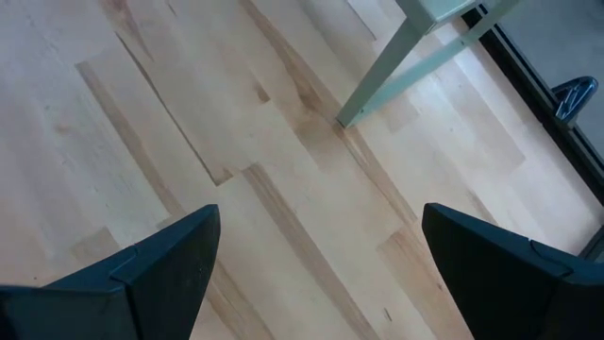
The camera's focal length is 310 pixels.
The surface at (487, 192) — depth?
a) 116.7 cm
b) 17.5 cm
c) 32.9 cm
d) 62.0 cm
c) 32.9 cm
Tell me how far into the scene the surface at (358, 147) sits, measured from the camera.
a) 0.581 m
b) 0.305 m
b) 0.305 m
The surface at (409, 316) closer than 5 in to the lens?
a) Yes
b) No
b) No
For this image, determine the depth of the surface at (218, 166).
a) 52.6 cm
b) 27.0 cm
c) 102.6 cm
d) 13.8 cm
b) 27.0 cm
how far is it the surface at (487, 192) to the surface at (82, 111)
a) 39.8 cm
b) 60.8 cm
a) 39.8 cm
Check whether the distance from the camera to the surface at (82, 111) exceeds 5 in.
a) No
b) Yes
b) Yes
